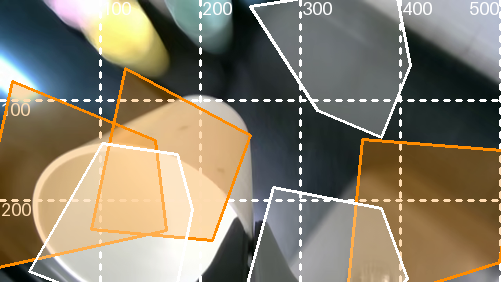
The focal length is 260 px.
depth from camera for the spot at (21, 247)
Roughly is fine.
36 cm, roughly.
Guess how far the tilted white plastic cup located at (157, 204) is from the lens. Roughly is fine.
12 cm or so.
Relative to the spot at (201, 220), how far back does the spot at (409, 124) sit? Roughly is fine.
by 19 cm
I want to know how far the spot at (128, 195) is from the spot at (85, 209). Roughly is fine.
Estimated: 2 cm.
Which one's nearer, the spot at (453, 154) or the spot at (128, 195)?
Should be the spot at (128, 195).
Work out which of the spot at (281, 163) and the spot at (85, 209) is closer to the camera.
The spot at (85, 209), it seems.
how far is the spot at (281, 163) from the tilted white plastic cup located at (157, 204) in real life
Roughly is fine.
Straight line: 22 cm.
